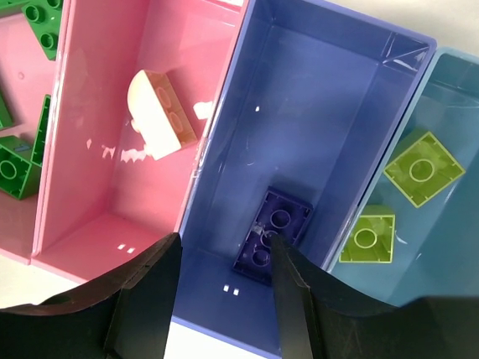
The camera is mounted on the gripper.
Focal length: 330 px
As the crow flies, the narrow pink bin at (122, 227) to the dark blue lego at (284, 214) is 11.7 centimetres.
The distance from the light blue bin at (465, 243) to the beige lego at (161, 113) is 18.2 centimetres.
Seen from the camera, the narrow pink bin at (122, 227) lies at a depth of 23.7 centimetres.
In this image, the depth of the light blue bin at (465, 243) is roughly 17.8 centimetres.
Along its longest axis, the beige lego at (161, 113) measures 4.7 centimetres.
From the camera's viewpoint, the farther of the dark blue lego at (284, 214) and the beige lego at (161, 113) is the dark blue lego.
